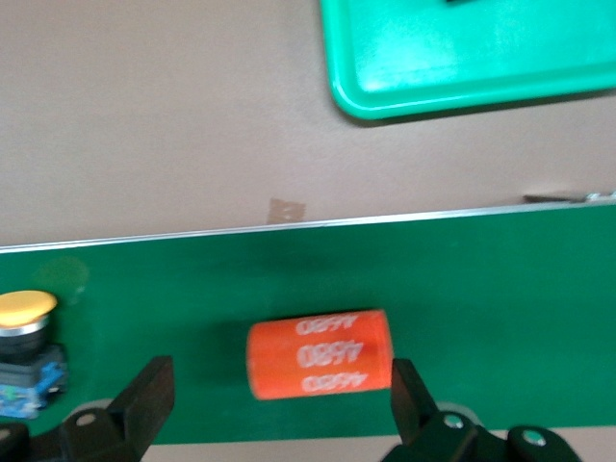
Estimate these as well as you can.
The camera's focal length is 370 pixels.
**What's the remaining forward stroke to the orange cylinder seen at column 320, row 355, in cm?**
3.7 cm

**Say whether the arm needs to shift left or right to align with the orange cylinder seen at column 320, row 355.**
right

